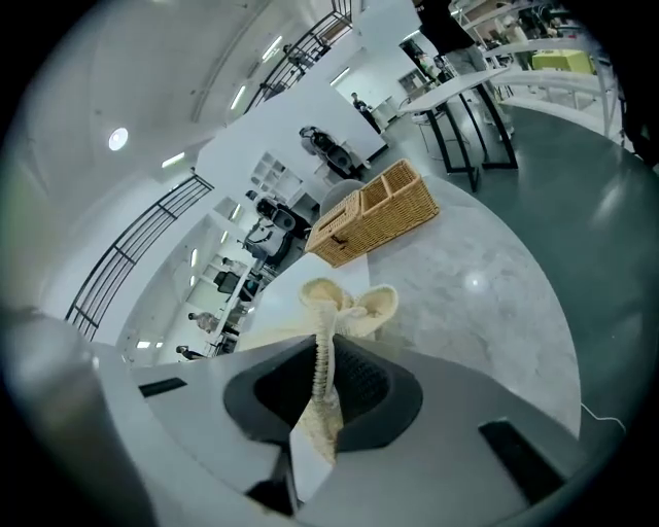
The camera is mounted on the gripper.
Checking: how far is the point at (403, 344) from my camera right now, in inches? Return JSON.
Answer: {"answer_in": 7.9}
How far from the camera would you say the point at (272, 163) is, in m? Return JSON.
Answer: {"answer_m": 3.239}
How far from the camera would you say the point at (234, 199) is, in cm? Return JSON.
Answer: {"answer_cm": 411.1}
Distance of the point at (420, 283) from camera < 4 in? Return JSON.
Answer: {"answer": false}
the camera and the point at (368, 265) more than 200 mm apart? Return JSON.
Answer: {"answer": true}
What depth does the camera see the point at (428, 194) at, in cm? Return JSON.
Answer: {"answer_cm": 25.1}
